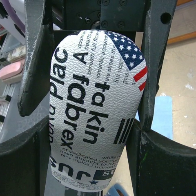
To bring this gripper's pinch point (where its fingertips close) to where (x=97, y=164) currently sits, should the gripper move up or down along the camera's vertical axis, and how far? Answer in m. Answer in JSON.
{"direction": "down", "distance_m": 0.036}

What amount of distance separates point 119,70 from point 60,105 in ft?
0.149

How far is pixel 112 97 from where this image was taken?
98mm

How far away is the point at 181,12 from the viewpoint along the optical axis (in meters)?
0.577

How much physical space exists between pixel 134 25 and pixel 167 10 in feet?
0.092

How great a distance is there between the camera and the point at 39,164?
3.86 inches

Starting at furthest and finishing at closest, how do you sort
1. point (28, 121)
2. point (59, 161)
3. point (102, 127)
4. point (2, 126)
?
point (2, 126) → point (28, 121) → point (59, 161) → point (102, 127)

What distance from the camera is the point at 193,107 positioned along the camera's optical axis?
1.393ft

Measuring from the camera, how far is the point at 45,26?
0.406ft

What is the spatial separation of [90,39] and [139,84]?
3.8 cm

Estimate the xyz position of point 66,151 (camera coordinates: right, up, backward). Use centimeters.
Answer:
(-2.5, -4.3, -12.6)

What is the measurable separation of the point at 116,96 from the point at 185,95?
16.37 inches

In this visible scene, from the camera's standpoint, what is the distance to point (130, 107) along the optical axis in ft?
0.334

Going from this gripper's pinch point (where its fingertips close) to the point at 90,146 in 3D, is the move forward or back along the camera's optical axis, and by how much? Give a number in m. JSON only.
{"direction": "back", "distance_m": 0.031}

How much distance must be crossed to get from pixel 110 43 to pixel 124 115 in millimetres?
45

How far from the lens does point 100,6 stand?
13.9 centimetres

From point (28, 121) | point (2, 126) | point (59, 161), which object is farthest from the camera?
point (2, 126)

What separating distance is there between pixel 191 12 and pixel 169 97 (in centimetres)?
32.7

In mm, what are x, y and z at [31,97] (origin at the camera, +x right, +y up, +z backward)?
(-47, 0, -110)

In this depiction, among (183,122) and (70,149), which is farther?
(183,122)

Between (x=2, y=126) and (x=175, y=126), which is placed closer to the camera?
(x=175, y=126)

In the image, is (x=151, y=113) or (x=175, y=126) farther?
(x=175, y=126)

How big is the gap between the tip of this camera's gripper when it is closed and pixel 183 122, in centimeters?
35.5

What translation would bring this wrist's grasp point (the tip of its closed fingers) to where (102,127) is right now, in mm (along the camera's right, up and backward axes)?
(11, -2, 40)

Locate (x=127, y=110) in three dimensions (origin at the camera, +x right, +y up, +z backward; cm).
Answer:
(1.9, -0.8, -10.3)

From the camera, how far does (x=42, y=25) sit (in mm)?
122

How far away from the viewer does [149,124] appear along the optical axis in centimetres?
10.2
